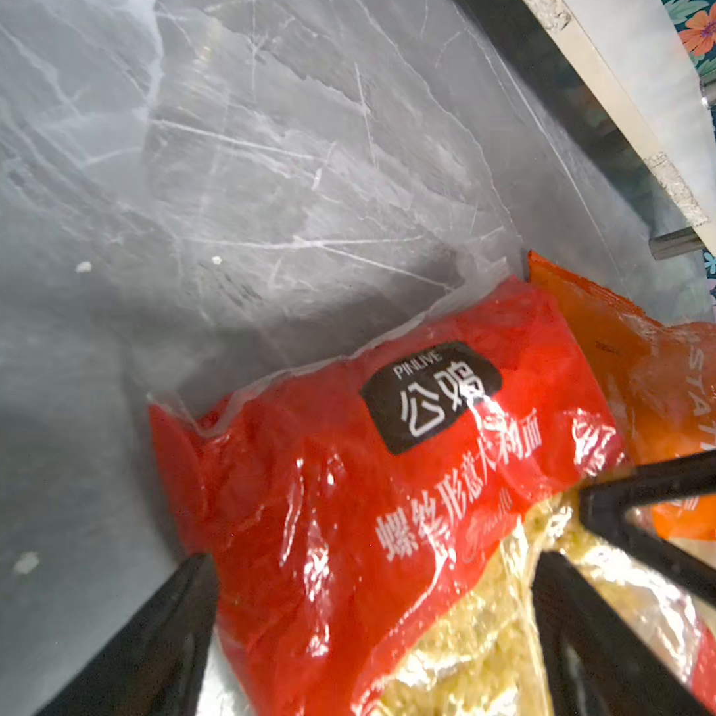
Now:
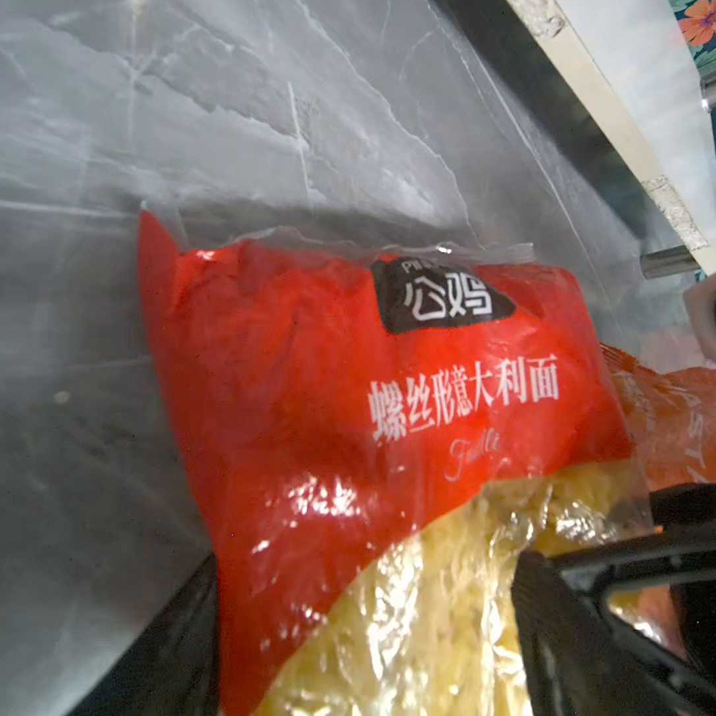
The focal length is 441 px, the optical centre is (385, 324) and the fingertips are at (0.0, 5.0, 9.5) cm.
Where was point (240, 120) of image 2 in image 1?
[323, 87]
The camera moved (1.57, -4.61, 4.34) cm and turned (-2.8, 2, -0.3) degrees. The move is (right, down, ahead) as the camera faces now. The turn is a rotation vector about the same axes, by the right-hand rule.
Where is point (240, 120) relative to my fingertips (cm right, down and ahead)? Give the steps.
Same point in image 1: (323, 87)
Lens distortion: small
With the camera's turn undone = (323, 87) rotated by (2.8, -2, 0.3) degrees = (307, 57)
Parallax in x = 307 − 240 = 67 px
Pixels from centre = 307 − 385 = -78 px
Depth = (focal length × move right − pixels from centre × move ahead) / parallax = (441 × 1.57 − (-78) × 4.34) / 67 = (692.37 − (-338.52)) / 67 = 1030.89 / 67 = 15.4 cm
Right of the camera ≈ -5.0 cm
Down from the camera ≈ -6.7 cm
Offset = (right, down, depth) − fingertips = (-5.0, -6.7, 15.4) − (0.0, 5.0, 9.5) = (-5.0, -11.7, 5.9) cm
Would closing now pinch that exact spot? no
